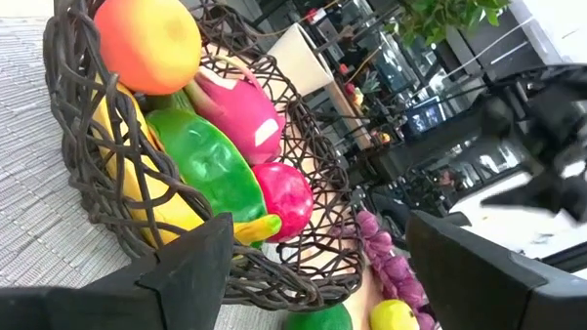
Figure out whether point column 272, row 272 or point column 462, row 305 is nearer the camera.
point column 462, row 305
point column 76, row 67 or point column 465, row 278 nearer to camera
point column 465, row 278
Which one is more in the foreground, point column 288, row 316 or point column 63, row 106?
point column 63, row 106
What's the range from the camera to point column 515, row 29? Roughly is fine. Don't use digits.
one hundred fifty-two inches
Checking: how far is point column 272, row 272 from point column 288, row 316? Roughly is fine. Don't use digits.
seven inches
